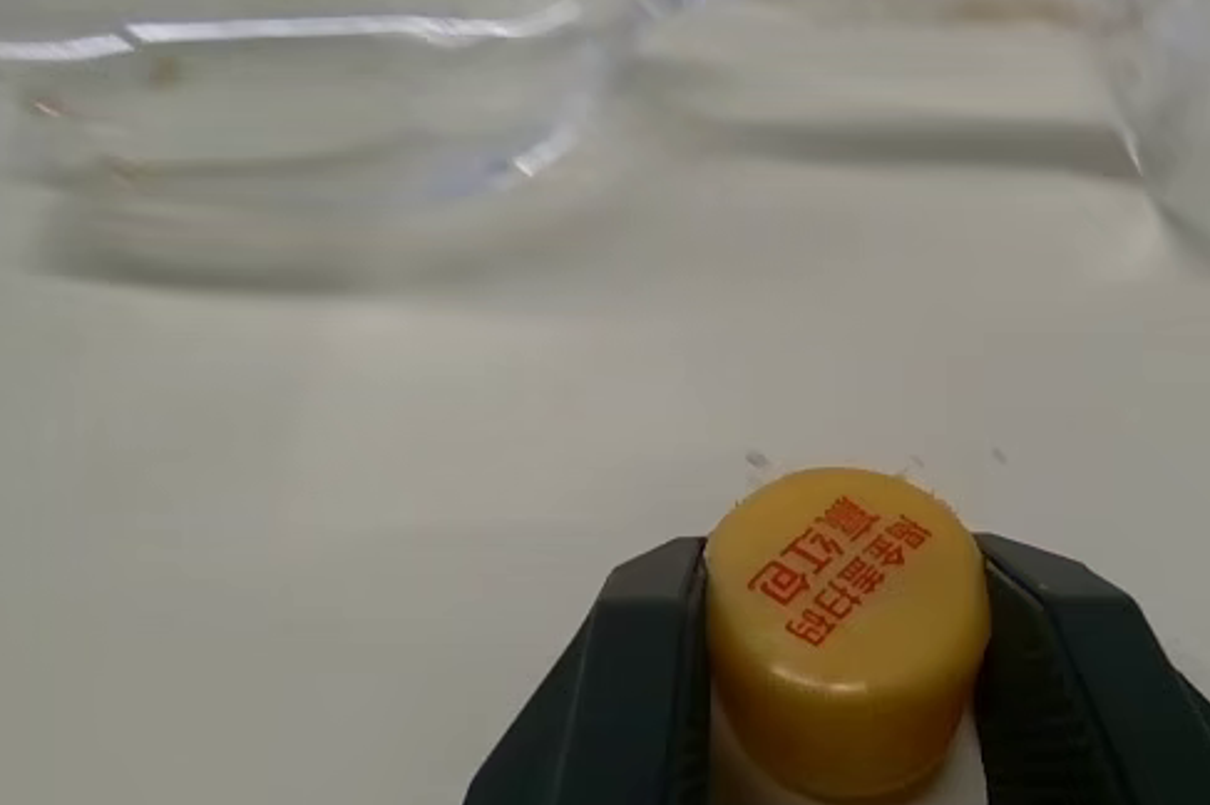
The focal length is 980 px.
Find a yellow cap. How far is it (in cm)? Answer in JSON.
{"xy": [846, 609], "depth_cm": 8.5}
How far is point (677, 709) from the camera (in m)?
0.069
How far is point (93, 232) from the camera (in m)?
0.150
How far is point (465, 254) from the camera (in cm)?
14.8
